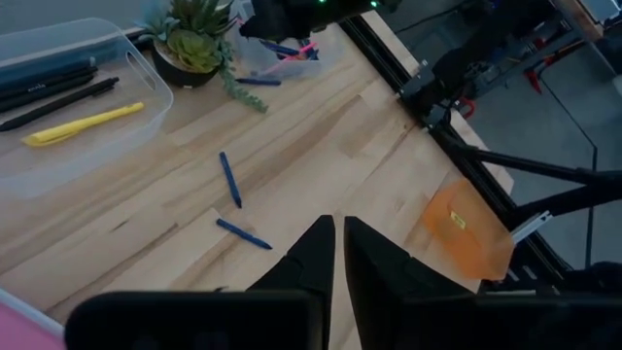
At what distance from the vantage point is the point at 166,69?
43.9 centimetres

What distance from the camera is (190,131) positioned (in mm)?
463

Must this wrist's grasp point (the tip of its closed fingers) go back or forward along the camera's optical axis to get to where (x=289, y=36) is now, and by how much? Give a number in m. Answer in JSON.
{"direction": "forward", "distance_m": 0.262}

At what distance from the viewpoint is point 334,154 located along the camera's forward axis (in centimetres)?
59.6

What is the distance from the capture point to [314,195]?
1.759 ft

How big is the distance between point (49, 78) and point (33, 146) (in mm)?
89

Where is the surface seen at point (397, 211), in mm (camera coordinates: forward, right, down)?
(626, 169, 67)

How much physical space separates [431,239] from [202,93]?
515 mm

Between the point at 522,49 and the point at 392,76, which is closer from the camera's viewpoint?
the point at 392,76

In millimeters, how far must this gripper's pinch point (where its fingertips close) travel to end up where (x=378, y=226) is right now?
493

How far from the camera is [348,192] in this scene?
57.8 cm

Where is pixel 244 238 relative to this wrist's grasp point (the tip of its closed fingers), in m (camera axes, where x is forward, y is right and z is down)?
(0.336, -0.107, 0.067)

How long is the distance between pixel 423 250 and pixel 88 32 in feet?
2.076

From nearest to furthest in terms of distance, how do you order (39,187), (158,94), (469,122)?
1. (39,187)
2. (158,94)
3. (469,122)

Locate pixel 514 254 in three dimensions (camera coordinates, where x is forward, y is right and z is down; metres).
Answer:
(0.814, 0.526, 0.199)

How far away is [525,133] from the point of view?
3.282 metres

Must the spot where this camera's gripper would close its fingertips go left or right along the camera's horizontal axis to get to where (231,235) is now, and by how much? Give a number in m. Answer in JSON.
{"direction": "left", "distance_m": 0.123}

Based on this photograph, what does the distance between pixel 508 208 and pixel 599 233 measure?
11.624 feet

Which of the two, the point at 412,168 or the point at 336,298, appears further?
the point at 412,168

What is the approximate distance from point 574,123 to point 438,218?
194.86 inches

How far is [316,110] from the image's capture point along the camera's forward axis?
24.10 inches

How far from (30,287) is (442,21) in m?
3.678

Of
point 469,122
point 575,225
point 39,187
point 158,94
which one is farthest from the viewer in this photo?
point 575,225

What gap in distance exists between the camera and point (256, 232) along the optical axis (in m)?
0.458

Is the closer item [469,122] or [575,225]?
[469,122]

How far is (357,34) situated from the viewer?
0.765 m

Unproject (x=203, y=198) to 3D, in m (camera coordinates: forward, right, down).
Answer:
(0.437, -0.152, 0.029)
